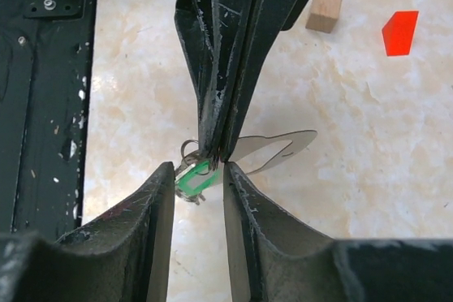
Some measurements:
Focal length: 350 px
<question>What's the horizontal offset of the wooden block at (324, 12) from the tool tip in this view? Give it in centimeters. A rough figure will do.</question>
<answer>right: 13 centimeters</answer>
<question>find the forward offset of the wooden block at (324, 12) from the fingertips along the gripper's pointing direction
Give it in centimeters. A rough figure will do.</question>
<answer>25 centimeters</answer>
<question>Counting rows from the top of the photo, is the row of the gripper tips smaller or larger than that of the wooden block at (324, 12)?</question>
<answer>larger</answer>
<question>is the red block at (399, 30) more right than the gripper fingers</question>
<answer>yes</answer>
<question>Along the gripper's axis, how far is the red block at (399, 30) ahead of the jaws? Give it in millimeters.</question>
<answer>240 millimeters</answer>
